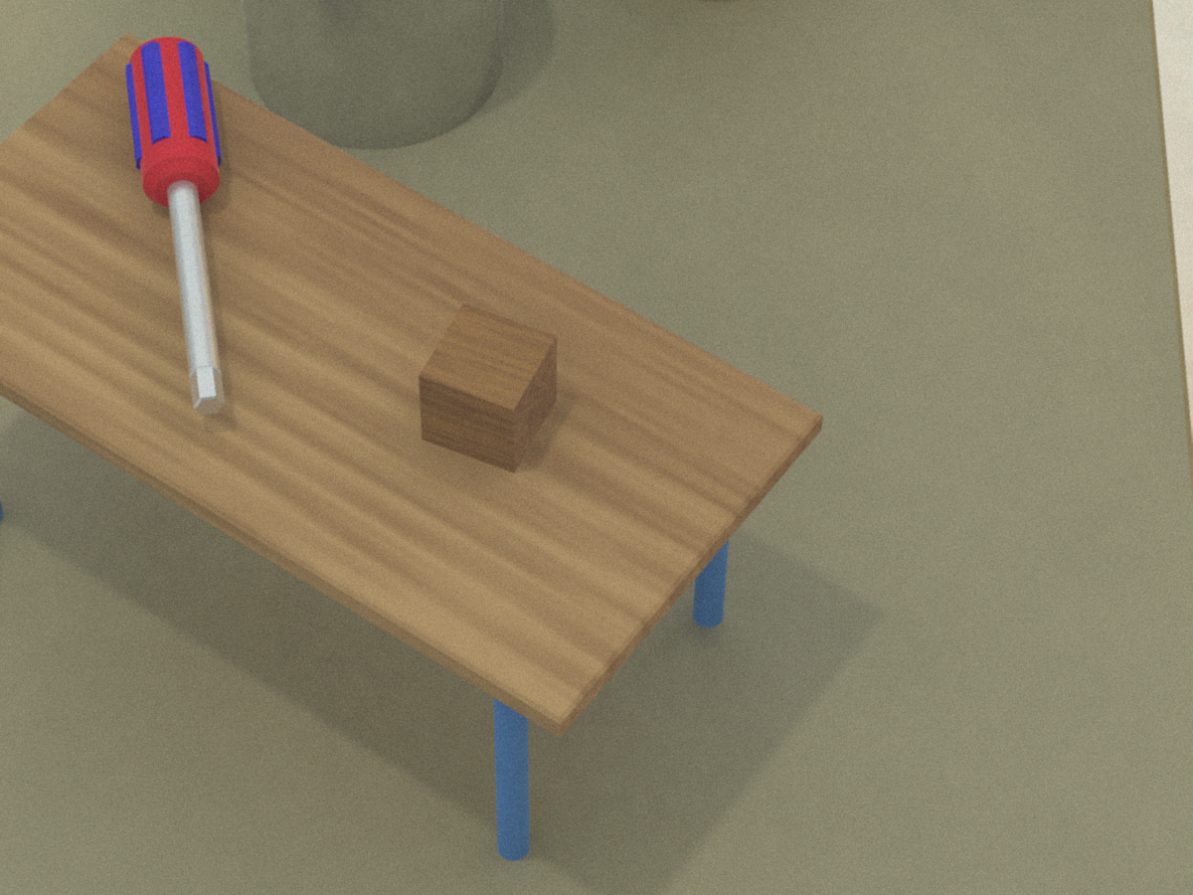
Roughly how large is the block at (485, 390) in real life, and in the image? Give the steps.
Real size: about 3.5 cm
Edge pixels: (463, 453), (511, 321)
Size in the image = sqrt((511 - 463)^2 + (453 - 321)^2) = 140 px
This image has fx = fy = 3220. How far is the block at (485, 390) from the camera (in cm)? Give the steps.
Distance = focal length * real size / size in the image = 3220 * 3.5 / 140 = 80.5 cm
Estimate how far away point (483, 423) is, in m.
0.789
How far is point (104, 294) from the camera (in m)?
0.833
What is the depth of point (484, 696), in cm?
87.4
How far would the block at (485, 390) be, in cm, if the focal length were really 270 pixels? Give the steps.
Distance = focal length * real size / size in the image = 270 * 3.5 / 140 = 6.8 cm
